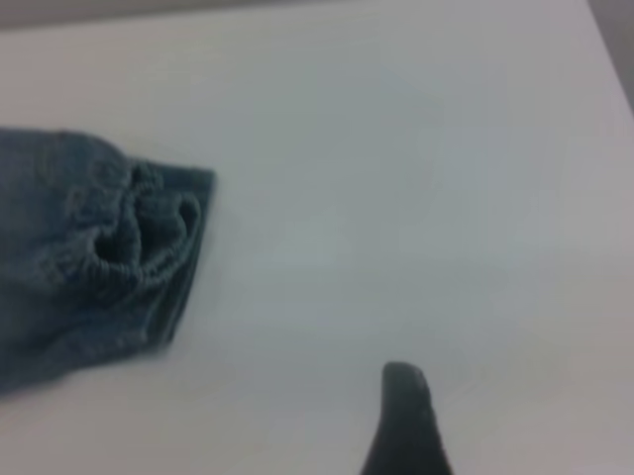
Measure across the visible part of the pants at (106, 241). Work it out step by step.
Physical size ≈ 18.2 cm
Endpoints: (106, 142), (106, 362)
Size in the image = 362 - 142 = 220 px
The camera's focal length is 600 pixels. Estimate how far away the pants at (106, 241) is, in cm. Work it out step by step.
Distance from the camera = focal length * physical size / size in the image = 600 * 18.2 / 220 = 49.6 cm
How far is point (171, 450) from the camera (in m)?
0.423
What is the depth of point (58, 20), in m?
0.766
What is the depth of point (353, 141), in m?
0.582
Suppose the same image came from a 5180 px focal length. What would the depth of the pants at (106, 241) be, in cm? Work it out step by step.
Distance from the camera = focal length * physical size / size in the image = 5180 * 18.2 / 220 = 428.5 cm
